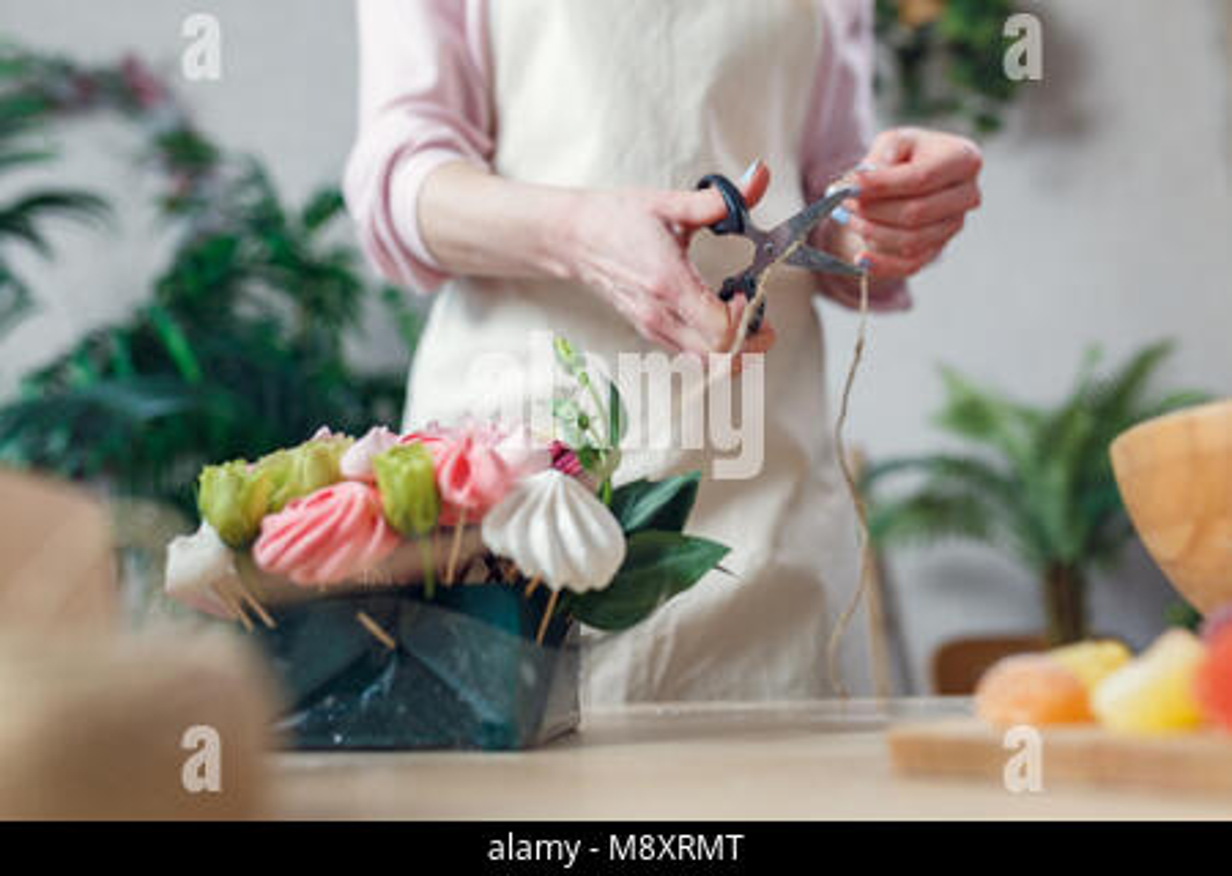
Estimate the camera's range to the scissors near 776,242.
Around 131.5 centimetres
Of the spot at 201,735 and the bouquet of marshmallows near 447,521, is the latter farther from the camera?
Yes
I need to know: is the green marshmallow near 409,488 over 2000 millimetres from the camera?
No
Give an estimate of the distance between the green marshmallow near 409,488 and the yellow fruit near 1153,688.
Around 43.5 centimetres
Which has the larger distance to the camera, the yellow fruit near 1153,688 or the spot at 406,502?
The spot at 406,502
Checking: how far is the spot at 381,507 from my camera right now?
Around 110.0 centimetres
